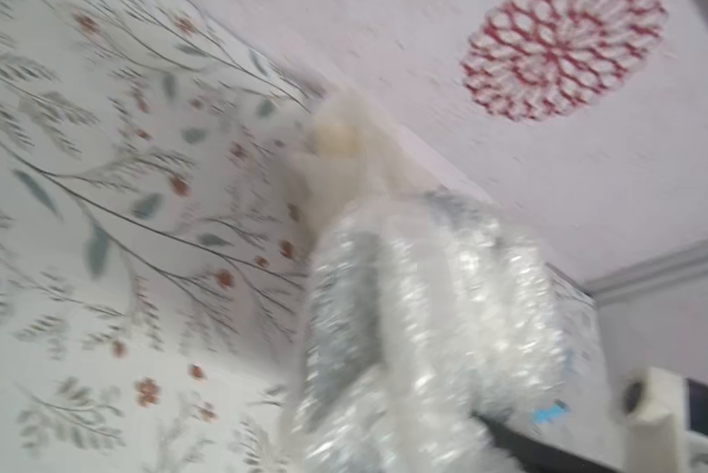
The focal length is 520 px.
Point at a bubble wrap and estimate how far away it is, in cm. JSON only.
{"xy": [431, 342], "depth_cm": 22.0}
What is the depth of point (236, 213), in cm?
39.6
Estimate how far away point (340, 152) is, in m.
0.46
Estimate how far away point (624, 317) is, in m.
0.78
